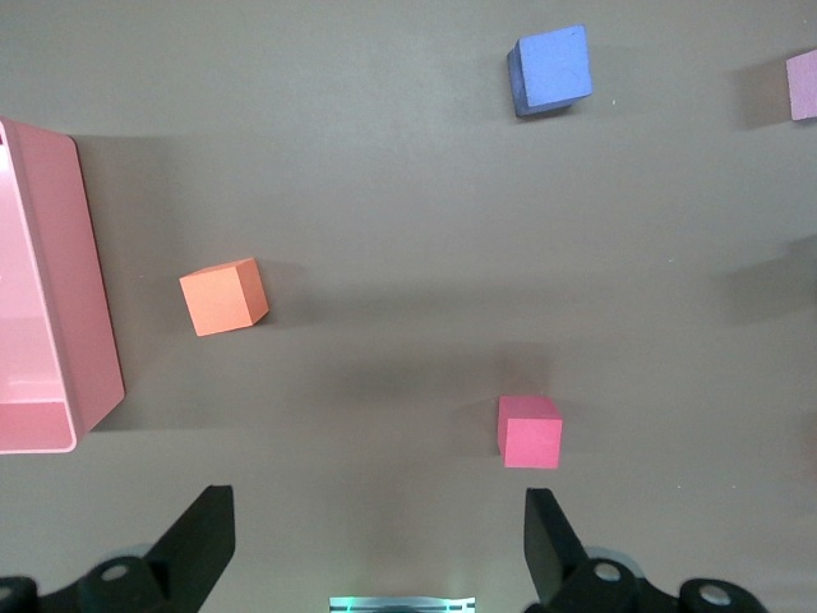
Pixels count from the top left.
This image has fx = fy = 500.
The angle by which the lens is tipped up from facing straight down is 14 deg.
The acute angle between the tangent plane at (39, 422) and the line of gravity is 7 deg.
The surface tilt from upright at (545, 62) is 86 deg.
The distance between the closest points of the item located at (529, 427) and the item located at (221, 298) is 10.9 in.
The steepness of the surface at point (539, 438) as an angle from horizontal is 1 deg.
